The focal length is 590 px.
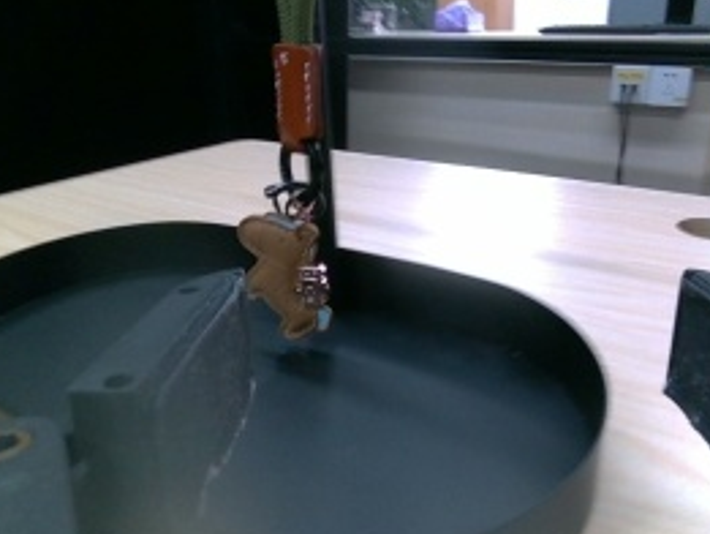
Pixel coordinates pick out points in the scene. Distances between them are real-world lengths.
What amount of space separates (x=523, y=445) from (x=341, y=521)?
0.07 meters

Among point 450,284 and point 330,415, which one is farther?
point 450,284

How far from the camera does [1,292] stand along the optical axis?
0.31m

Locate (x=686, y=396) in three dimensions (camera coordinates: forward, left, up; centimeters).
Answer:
(9.2, -5.4, -2.1)

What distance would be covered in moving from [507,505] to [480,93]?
1.49m

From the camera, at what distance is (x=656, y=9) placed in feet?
5.71

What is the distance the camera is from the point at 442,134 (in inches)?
65.24

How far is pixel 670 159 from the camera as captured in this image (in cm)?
128.8

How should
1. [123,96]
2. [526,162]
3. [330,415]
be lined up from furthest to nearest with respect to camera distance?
[526,162], [123,96], [330,415]

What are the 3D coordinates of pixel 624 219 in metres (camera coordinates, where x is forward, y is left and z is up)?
(0.413, -0.196, 0.035)

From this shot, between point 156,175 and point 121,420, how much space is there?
1.820 feet

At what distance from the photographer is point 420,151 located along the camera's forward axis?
172.1 centimetres

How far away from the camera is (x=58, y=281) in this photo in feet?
1.10

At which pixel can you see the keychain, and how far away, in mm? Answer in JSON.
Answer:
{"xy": [295, 232], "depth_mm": 237}

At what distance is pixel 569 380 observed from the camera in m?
0.21

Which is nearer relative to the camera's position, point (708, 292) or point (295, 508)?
point (708, 292)

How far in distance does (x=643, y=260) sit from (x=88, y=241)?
1.053 ft

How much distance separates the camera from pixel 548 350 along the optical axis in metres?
0.23
